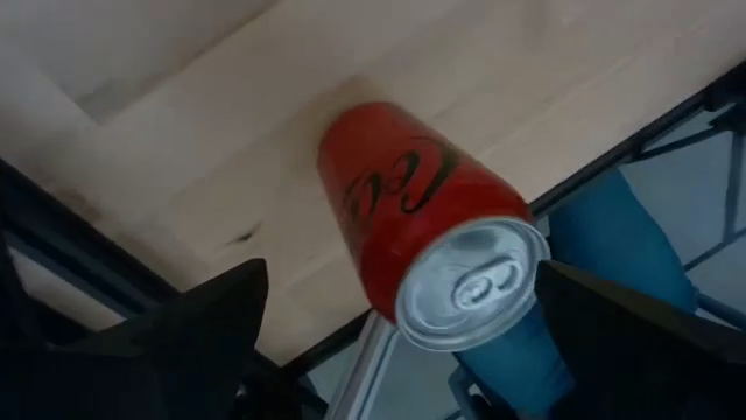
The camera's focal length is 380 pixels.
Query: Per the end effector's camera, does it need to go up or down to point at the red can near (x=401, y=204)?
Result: up
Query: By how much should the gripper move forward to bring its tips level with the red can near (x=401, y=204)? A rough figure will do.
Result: 3 centimetres
